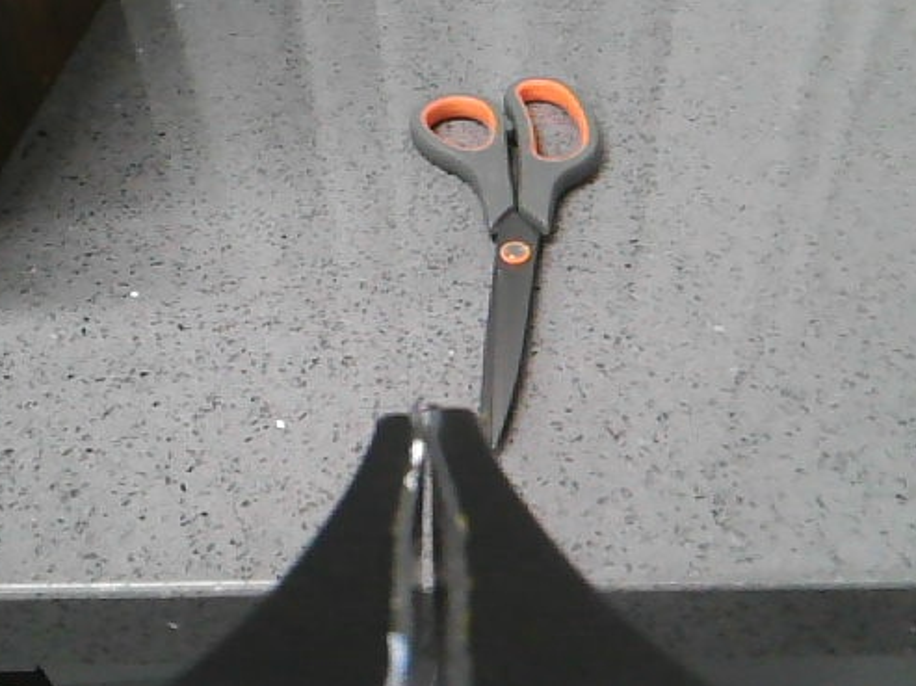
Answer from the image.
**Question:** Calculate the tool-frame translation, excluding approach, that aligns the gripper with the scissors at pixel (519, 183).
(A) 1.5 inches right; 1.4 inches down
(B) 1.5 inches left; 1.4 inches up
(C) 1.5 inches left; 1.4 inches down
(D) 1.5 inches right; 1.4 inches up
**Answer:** A

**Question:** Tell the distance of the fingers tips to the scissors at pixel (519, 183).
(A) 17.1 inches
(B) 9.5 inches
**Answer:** B

